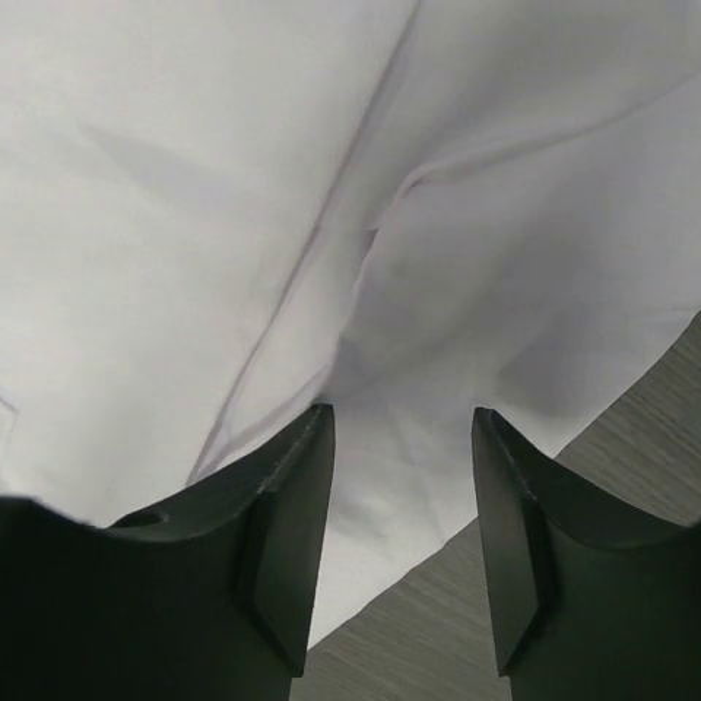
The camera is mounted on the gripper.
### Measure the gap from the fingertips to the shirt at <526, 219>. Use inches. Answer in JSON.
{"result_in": 2.3}

